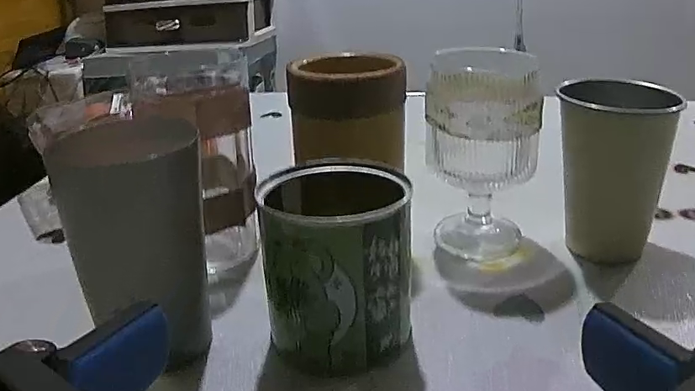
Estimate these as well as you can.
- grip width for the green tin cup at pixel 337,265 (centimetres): 7
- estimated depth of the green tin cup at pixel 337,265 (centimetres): 27
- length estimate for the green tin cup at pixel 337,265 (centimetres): 11
